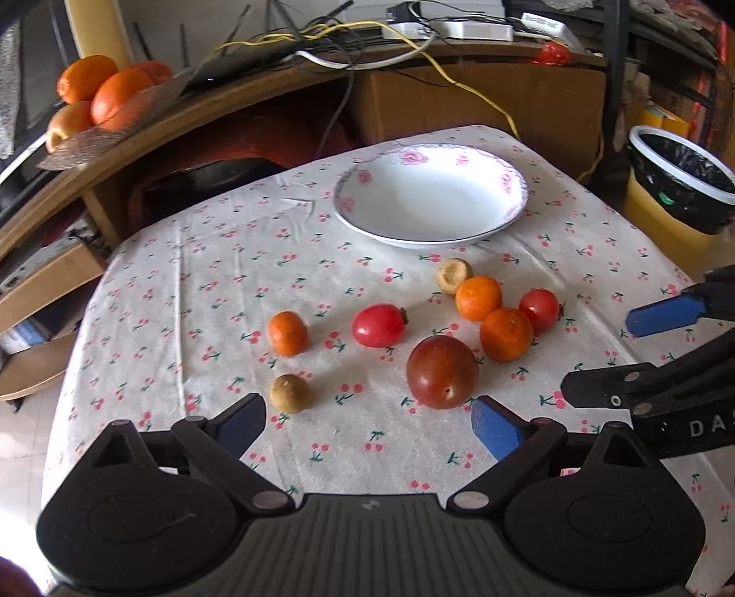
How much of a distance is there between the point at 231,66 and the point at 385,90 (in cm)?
23.3

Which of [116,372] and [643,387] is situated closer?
[643,387]

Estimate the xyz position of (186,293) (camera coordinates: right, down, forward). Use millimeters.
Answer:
(-176, -24, 295)

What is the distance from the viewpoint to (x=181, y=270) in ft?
1.04

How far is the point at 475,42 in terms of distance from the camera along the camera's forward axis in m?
0.36

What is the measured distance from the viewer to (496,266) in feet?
0.87

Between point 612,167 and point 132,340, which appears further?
point 612,167

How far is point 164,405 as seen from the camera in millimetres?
217

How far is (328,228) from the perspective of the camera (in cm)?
32.9

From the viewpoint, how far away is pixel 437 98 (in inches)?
15.52

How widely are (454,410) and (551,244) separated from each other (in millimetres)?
180

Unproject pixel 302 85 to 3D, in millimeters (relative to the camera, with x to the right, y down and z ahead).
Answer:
(-83, -287, 345)

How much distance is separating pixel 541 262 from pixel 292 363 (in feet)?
0.70

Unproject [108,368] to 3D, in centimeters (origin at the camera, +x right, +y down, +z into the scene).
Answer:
(-24.0, 4.5, 24.4)

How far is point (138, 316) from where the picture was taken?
282 millimetres

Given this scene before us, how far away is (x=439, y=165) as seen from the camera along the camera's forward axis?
0.35m

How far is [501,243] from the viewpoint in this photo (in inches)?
11.04

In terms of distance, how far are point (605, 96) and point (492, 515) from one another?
0.72m

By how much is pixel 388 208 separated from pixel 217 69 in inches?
14.28

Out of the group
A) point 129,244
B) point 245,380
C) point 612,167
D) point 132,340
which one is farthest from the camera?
point 612,167

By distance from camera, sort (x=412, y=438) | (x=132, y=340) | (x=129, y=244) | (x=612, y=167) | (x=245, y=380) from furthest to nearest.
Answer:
(x=612, y=167) > (x=129, y=244) > (x=132, y=340) > (x=245, y=380) > (x=412, y=438)

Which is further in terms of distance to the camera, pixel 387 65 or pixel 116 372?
pixel 387 65

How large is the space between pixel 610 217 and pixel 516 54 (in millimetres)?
302
